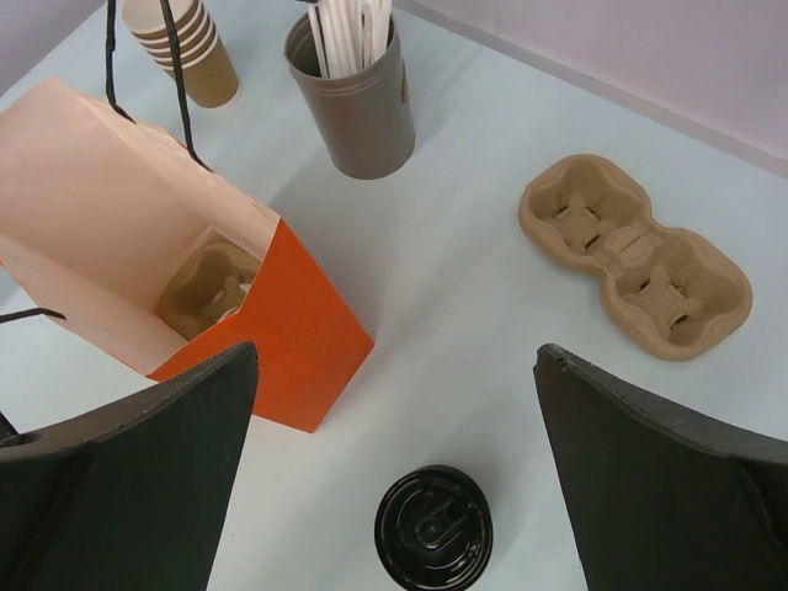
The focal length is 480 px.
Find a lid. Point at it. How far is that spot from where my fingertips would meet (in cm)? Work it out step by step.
Where the fingertips would meet: at (395, 353), depth ≈ 14.9 cm
Lid: at (434, 523), depth ≈ 37.5 cm
Forward = object depth − fingertip depth = 37.5 − 14.9 = 22.6 cm
Right of the fingertips ≈ 2.8 cm
Down from the fingertips ≈ 15.9 cm
Distance = √(forward² + right² + down²) = √(22.6² + 2.8² + 15.9²) = 27.8 cm
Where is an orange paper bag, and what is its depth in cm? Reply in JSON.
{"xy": [107, 206], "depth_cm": 40.4}
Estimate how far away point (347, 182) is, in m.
0.57
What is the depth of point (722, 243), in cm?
47.9
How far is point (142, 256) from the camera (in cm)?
46.5
